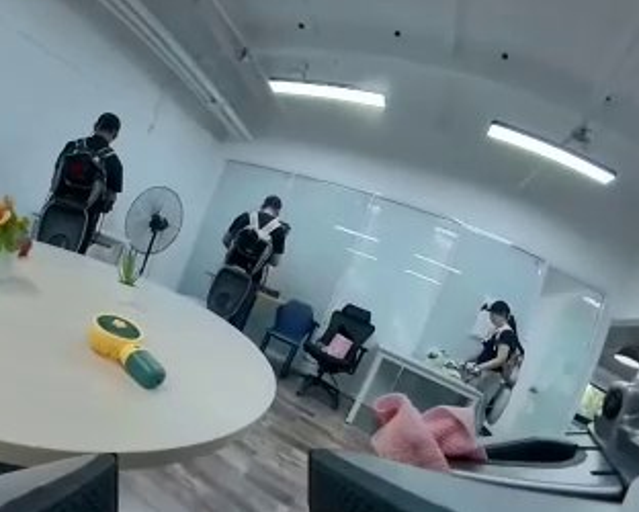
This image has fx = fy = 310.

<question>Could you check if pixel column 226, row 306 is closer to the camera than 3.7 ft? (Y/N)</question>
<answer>N</answer>
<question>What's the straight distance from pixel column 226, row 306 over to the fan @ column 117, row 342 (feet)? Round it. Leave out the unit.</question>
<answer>8</answer>
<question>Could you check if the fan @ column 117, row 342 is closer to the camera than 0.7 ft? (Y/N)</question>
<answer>N</answer>
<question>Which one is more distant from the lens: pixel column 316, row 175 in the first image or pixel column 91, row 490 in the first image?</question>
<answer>pixel column 316, row 175 in the first image</answer>
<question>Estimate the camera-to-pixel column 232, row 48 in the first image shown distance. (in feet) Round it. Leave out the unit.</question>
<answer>11</answer>
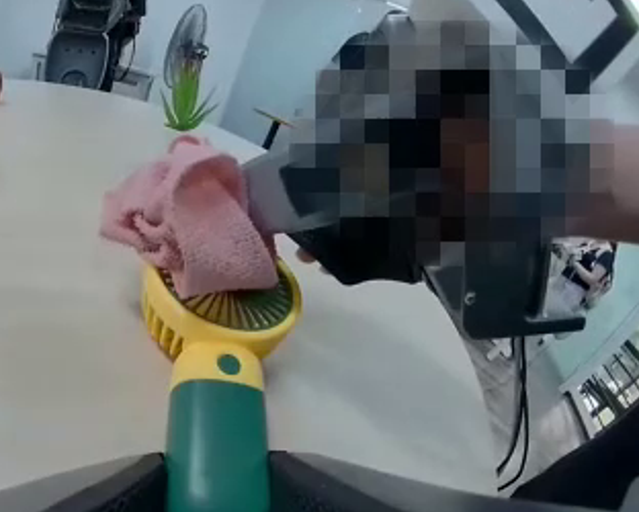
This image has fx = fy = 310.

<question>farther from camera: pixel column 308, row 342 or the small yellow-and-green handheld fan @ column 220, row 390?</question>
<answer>pixel column 308, row 342</answer>
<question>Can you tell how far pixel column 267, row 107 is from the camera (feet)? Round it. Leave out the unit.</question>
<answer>12</answer>
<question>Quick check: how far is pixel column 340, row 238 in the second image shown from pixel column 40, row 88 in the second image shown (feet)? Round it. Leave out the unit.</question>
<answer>2</answer>
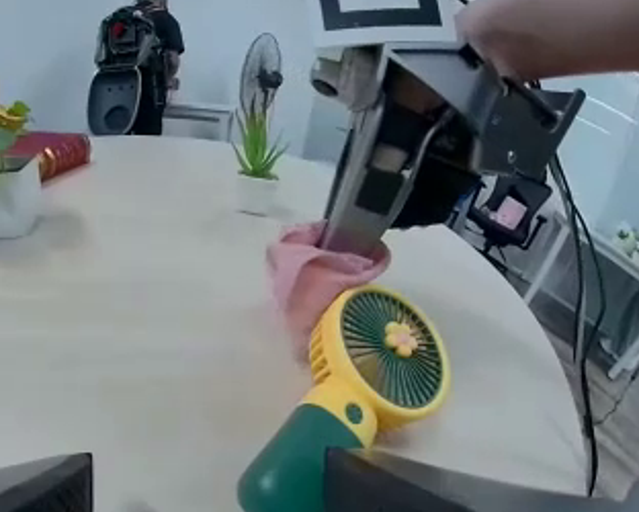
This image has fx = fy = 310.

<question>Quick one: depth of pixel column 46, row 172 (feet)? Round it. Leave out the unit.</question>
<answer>1</answer>
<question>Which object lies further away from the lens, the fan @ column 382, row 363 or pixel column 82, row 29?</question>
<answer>pixel column 82, row 29</answer>
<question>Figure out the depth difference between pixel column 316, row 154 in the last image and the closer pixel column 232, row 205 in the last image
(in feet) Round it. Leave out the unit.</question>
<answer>12</answer>
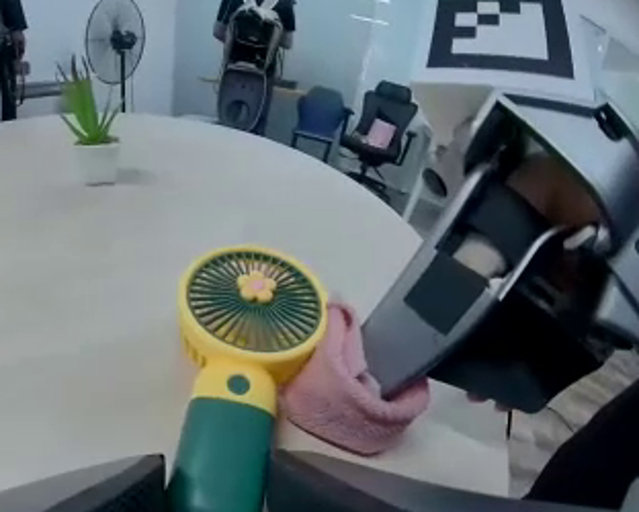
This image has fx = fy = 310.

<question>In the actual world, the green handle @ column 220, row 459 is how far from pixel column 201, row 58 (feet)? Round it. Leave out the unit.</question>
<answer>14</answer>
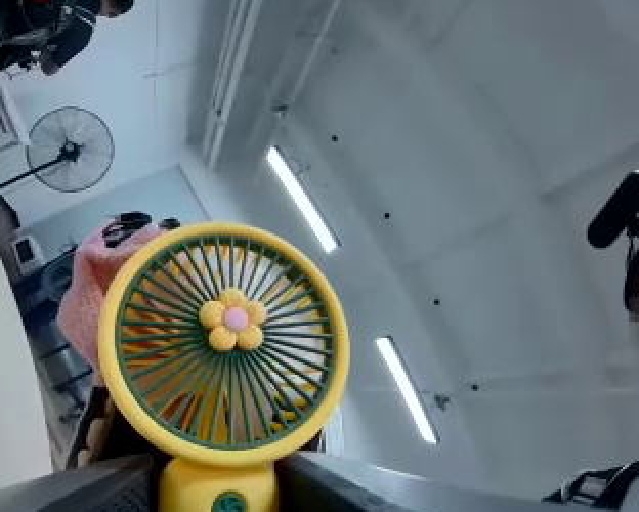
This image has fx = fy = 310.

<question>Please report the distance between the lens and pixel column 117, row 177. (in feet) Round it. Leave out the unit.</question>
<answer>12</answer>
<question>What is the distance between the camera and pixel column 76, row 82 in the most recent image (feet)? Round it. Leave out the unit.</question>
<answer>7</answer>
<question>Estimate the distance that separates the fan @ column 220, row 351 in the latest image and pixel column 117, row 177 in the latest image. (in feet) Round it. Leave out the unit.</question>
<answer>15</answer>
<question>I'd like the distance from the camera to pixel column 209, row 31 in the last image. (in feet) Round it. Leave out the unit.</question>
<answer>10</answer>
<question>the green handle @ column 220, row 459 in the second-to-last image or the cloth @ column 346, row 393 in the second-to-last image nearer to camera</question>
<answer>green handle</answer>
